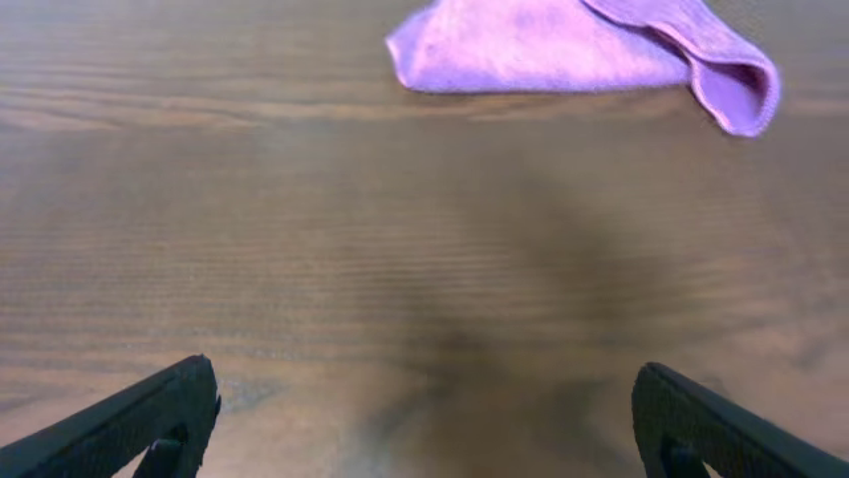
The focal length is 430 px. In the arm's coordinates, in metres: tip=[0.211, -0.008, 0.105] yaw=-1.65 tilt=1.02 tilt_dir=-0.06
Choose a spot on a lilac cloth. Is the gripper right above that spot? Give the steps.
Lilac cloth: at (470, 45)
Going straight down, the gripper lands at: (426, 459)
Error right in the image ~ 0.030 m
Error up in the image ~ 0.255 m
Image right, in the arm's axes = (cos(yaw), sin(yaw)) = (cos(-1.65), sin(-1.65)) = (-0.079, -0.997)
Image up, in the arm's axes = (-sin(yaw), cos(yaw)) = (0.997, -0.079)
Move = error right * image right + error up * image up = 0.030 * (-0.079, -0.997) + 0.255 * (0.997, -0.079) = (0.252, -0.050) m
New position = tip + move = (0.211, -0.008) + (0.252, -0.050) = (0.463, -0.058) m
Distance to move = sqrt(0.252**2 + (-0.050)**2) = 0.257 m
Lined up (within 0.02 m)? 0.257 >= 0.02, so no
